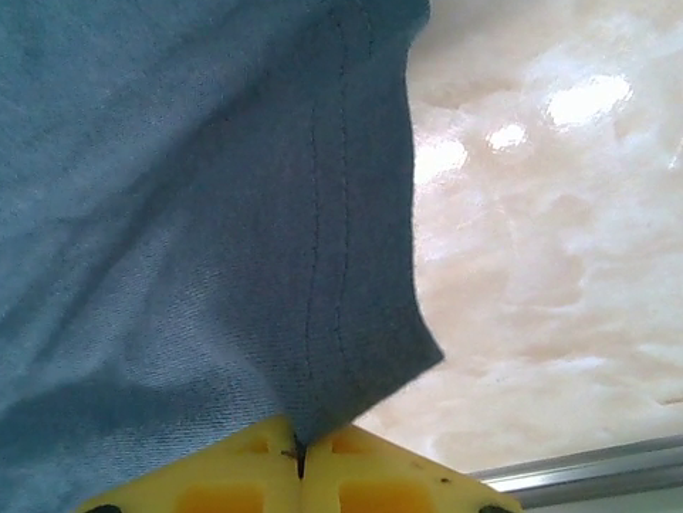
Distance from camera to the spot at pixel (x=520, y=66): does it exceed 0.08 metres?
A) No B) Yes
-> B)
Distance from camera to the spot at pixel (x=208, y=172): does it exceed 0.06 metres?
A) Yes B) No
-> A)
Distance from camera to the spot at pixel (x=489, y=355): does it exceed 0.09 metres?
A) No B) Yes
-> B)
Distance from camera to the spot at pixel (x=254, y=435): does it exceed 0.04 metres?
A) No B) Yes
-> B)
Distance from camera to the spot at pixel (x=384, y=478): does it exceed 0.06 metres?
A) Yes B) No
-> A)
Distance from camera to the spot at pixel (x=645, y=159): does it exceed 0.33 metres?
A) No B) Yes
-> A)
Under 0.3 metres from the camera, the spot at pixel (x=73, y=181)?
A) Yes B) No
-> A)
Could you work out the distance between the spot at pixel (x=254, y=435) and the spot at pixel (x=489, y=355)?
A) 0.06 metres B) 0.11 metres C) 0.44 metres D) 0.22 metres
-> B)
